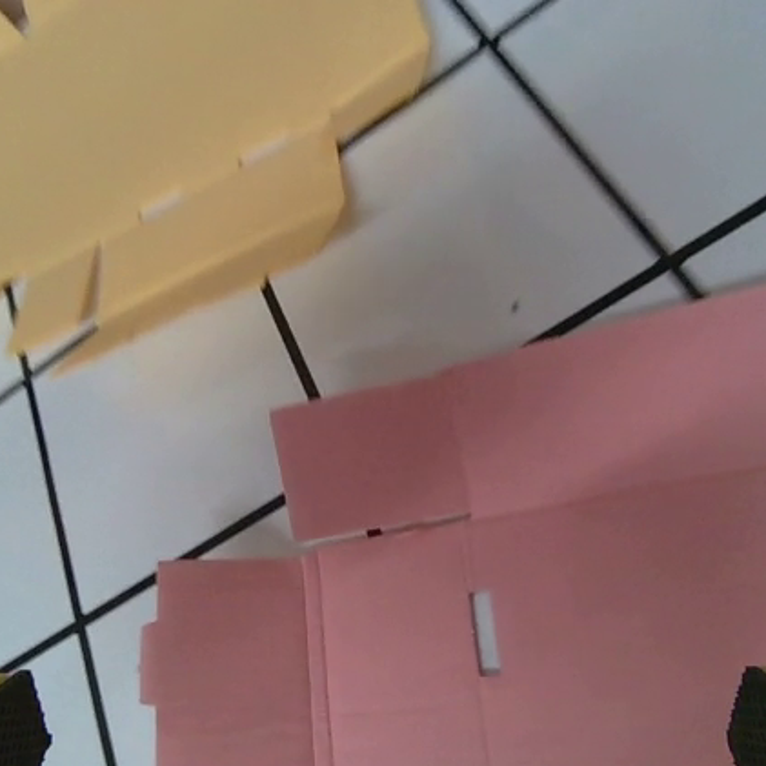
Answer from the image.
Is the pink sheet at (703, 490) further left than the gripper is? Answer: No.
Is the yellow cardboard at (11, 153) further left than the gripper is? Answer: Yes.
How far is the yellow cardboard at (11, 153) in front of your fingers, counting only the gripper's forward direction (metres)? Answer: About 0.268 meters.
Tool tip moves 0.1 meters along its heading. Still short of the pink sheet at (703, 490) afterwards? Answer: No.
